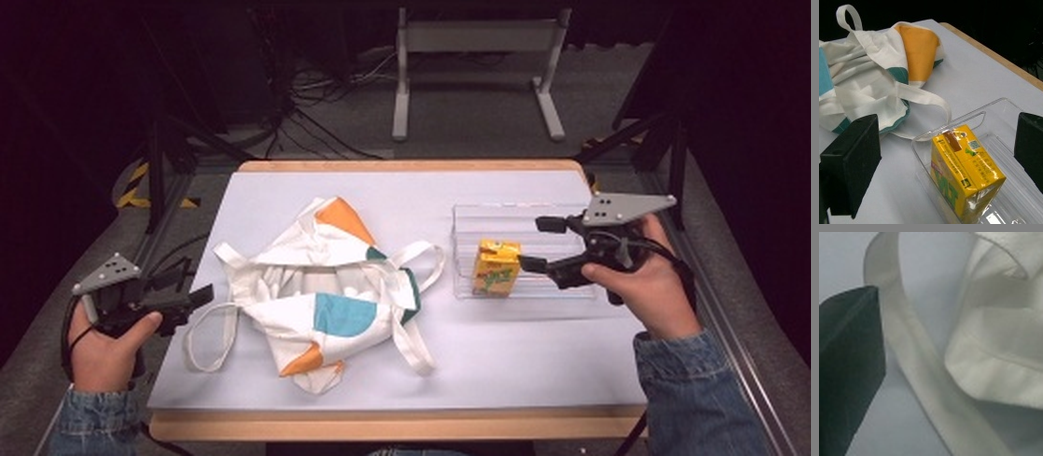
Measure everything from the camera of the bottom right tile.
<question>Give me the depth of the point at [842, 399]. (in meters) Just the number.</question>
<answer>0.088</answer>
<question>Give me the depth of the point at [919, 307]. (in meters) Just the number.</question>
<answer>0.261</answer>
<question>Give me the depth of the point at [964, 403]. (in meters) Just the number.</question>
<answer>0.217</answer>
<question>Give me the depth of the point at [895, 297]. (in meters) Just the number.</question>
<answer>0.216</answer>
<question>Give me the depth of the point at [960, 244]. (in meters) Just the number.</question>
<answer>0.300</answer>
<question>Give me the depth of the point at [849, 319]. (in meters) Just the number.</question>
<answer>0.091</answer>
